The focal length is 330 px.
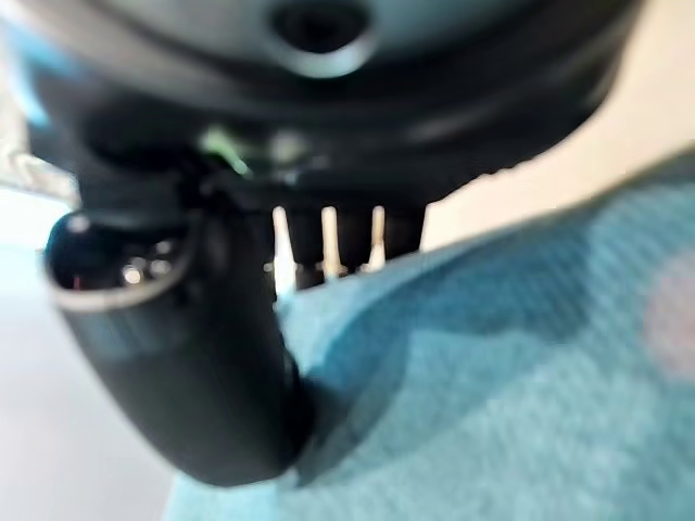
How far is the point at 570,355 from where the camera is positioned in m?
0.063

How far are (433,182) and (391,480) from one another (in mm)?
65

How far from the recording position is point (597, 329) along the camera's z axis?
0.206 ft

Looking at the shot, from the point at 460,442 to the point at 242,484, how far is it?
0.060 m

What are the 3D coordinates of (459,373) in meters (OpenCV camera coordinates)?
(0.025, 0.023, 0.074)

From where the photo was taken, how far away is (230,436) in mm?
75

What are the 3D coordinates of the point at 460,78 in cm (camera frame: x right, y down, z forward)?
(1.6, -2.7, 4.7)

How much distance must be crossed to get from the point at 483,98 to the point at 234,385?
69 mm

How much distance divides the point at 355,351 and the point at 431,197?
0.149 feet

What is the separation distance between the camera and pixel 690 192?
0.064 meters

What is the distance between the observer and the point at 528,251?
2.98 inches

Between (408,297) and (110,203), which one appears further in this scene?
(408,297)

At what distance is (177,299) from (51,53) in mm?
37

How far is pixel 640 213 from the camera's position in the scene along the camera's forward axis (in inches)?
2.61

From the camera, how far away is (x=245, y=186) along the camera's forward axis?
0.064m

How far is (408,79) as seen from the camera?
46 millimetres

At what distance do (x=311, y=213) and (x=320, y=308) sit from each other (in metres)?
0.050

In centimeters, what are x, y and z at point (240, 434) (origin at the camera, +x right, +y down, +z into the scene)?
(-2.4, 3.8, 7.6)

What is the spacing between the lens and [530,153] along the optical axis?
0.062 meters

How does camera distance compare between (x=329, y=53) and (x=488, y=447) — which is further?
(x=488, y=447)

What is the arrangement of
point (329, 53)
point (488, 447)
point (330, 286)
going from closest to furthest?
point (329, 53)
point (488, 447)
point (330, 286)

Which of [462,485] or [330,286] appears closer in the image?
[462,485]

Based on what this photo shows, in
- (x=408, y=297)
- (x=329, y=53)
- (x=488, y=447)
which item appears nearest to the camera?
(x=329, y=53)
